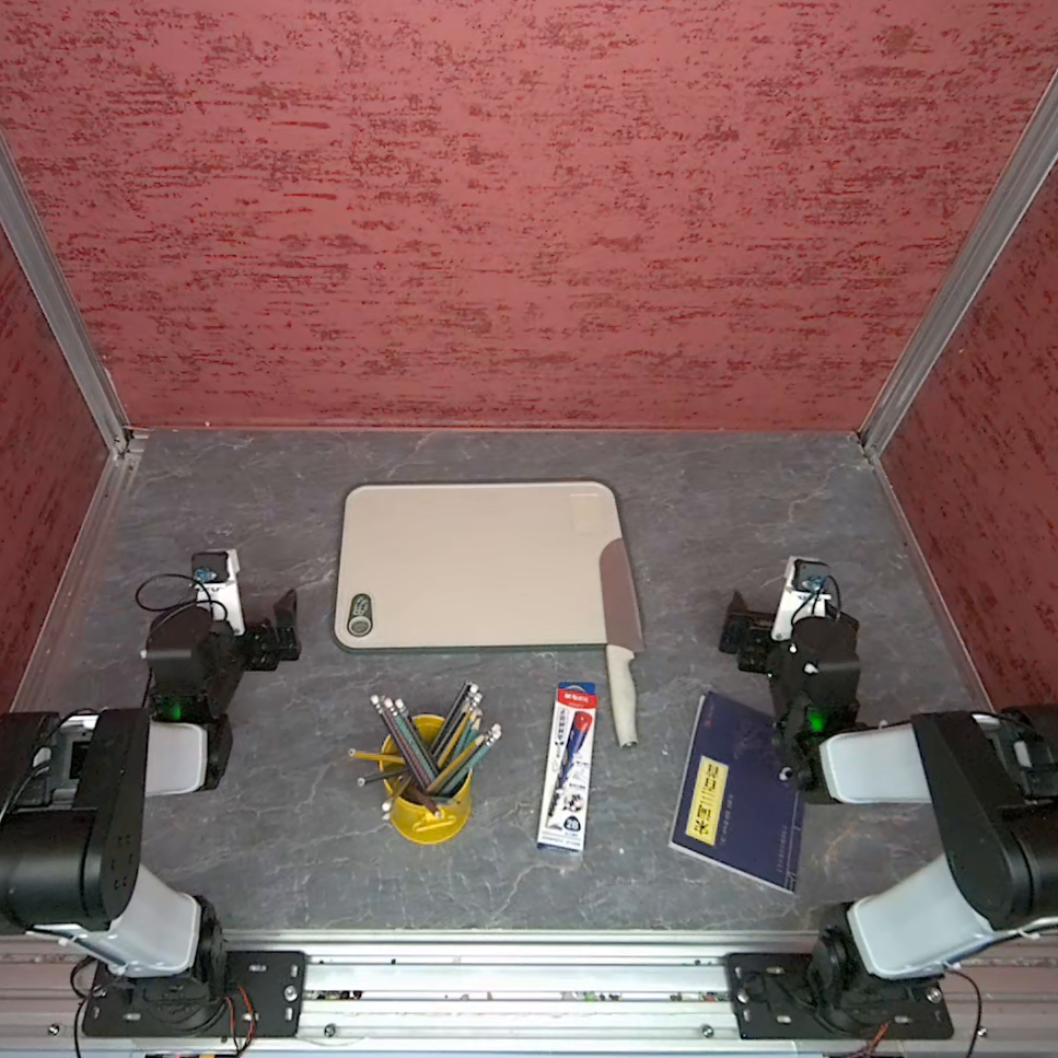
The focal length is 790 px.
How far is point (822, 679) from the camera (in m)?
0.720
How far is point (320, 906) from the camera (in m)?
0.812
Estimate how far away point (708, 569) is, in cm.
107.6
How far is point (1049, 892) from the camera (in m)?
0.450
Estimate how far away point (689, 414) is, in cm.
125.0
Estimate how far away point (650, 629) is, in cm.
101.6
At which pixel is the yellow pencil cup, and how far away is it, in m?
(414, 817), 0.783 m
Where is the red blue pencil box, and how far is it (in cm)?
(571, 736), 90.7 cm
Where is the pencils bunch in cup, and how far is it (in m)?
(428, 777), 0.816 m
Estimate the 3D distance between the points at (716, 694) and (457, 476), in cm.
47.4
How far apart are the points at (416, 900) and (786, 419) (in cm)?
90.6
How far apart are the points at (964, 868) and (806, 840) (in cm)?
38.5
